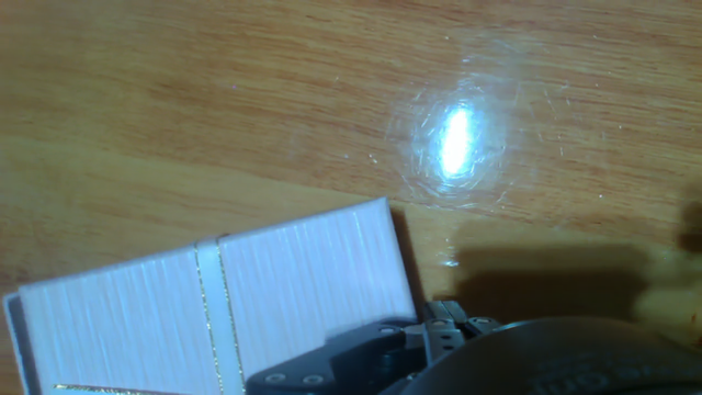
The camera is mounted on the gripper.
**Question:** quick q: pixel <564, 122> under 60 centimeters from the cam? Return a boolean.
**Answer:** true

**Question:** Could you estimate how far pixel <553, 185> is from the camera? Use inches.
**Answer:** That's 10.0 inches.

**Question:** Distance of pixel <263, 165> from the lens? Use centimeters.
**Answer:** 28.5 centimeters.

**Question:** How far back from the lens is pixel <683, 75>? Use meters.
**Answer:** Roughly 0.242 meters from the viewpoint.

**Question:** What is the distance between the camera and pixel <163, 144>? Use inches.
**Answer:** Roughly 11.7 inches.

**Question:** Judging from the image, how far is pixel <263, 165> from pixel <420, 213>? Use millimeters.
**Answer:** Somewhere around 94 millimeters.

